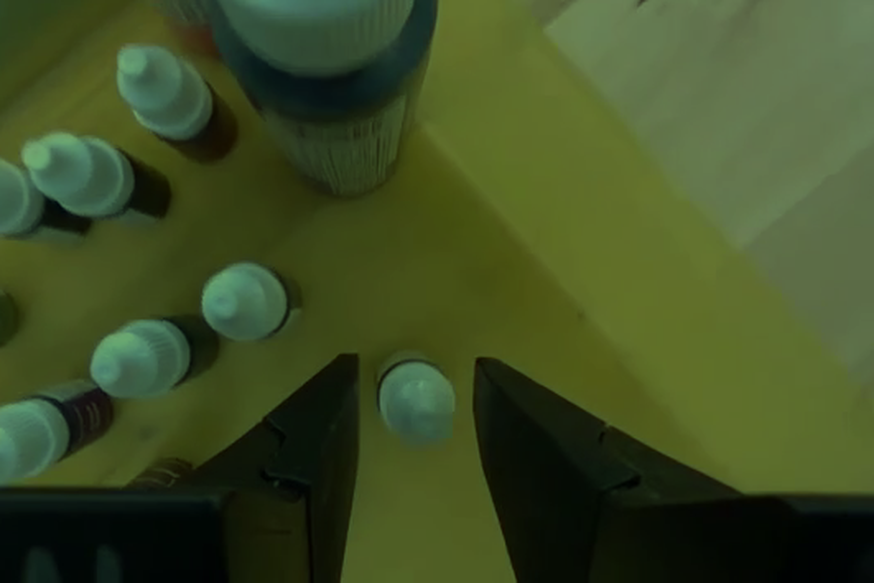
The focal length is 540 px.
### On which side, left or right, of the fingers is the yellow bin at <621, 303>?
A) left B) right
B

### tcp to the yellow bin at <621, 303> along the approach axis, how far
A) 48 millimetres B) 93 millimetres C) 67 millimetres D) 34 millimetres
A

